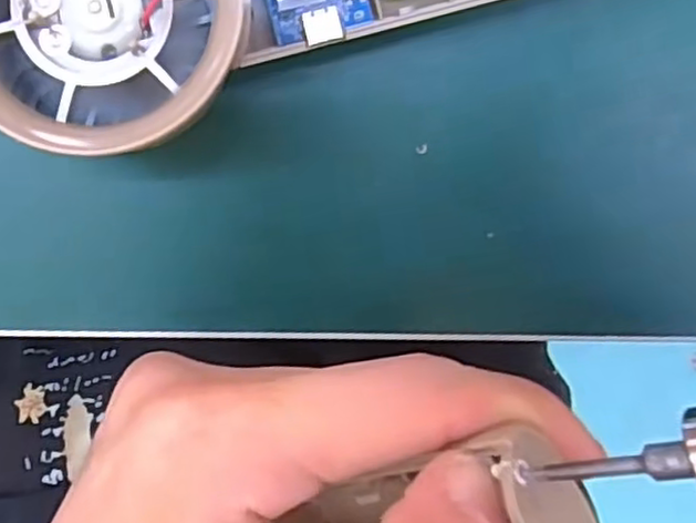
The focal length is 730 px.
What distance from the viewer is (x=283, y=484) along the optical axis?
12.8 cm

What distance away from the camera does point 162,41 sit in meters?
0.14

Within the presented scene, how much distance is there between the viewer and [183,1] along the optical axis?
0.443 feet

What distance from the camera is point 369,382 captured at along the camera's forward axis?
0.447 feet

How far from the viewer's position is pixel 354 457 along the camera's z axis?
0.13 meters

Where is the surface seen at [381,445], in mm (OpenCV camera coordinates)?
(5, 31, 134)

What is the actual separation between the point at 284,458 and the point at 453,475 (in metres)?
0.03

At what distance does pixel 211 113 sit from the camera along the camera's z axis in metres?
0.19

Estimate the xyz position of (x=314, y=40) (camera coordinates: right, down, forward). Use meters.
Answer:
(-0.008, -0.049, 0.156)

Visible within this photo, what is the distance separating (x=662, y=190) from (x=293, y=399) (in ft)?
0.44

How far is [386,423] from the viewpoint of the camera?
0.14m

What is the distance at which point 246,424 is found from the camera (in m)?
0.13

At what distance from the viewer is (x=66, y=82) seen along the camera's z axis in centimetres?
13.2

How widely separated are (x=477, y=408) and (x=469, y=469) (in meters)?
0.01

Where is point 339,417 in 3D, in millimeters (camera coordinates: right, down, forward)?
(-3, 27, 133)
